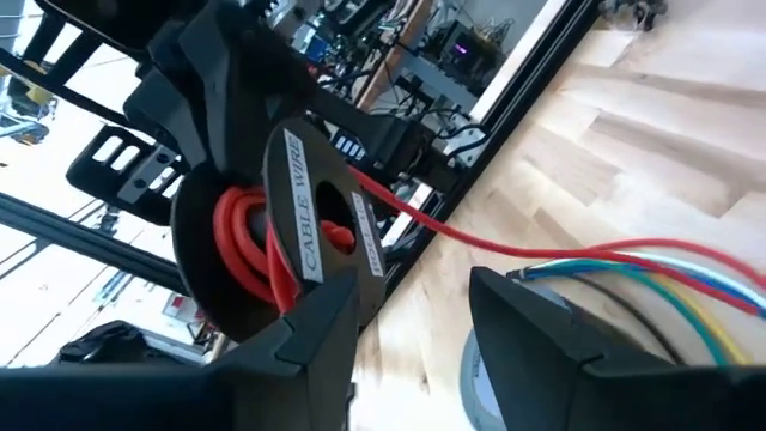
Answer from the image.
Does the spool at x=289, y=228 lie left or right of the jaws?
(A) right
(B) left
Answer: (B) left
